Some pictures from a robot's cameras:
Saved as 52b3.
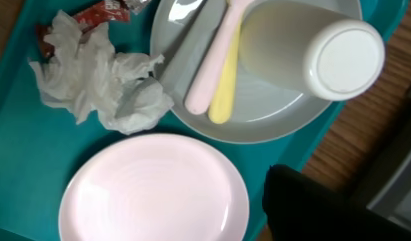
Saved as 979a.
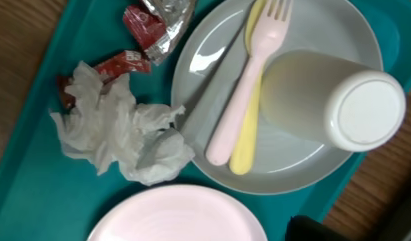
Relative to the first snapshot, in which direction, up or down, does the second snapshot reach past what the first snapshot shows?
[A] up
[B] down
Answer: [A] up
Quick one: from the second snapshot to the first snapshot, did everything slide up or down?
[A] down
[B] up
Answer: [B] up
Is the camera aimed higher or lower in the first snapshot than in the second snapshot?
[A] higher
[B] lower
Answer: [B] lower
